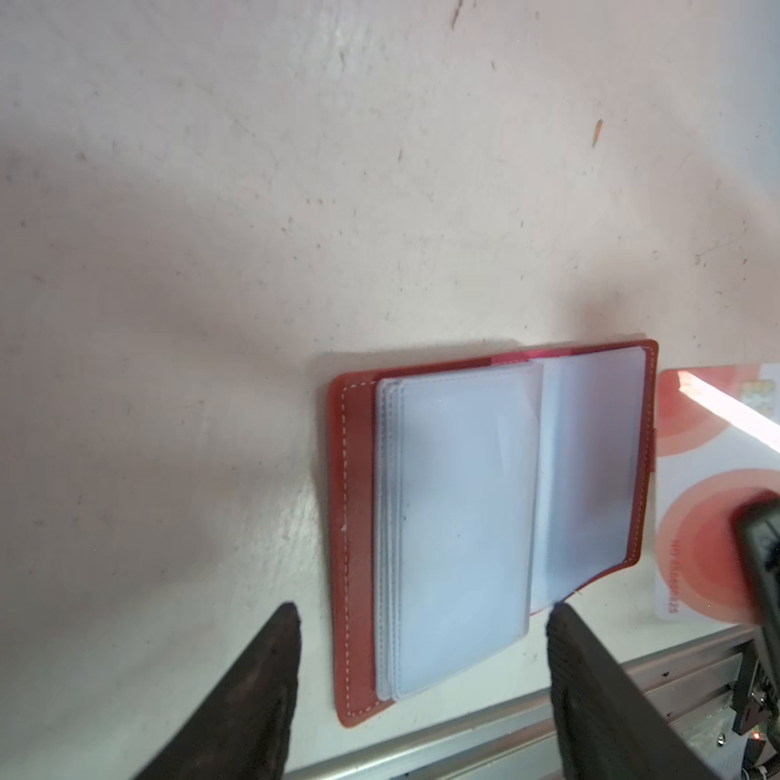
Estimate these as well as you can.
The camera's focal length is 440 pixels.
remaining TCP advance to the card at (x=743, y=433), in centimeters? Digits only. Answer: 5.3
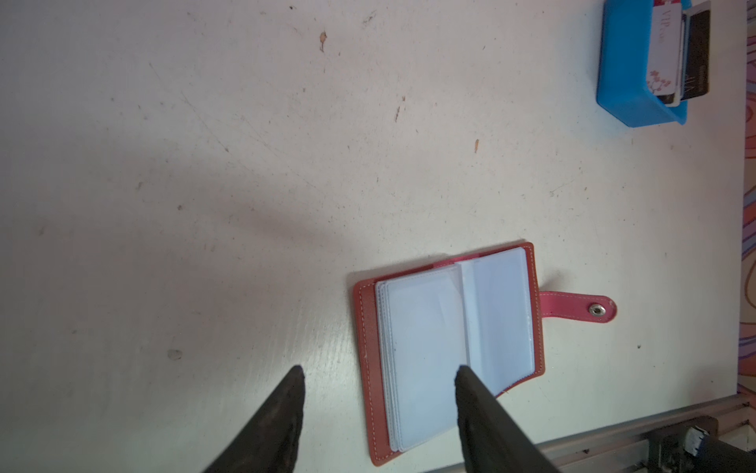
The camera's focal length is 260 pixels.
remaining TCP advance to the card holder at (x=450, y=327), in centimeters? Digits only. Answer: 6.1
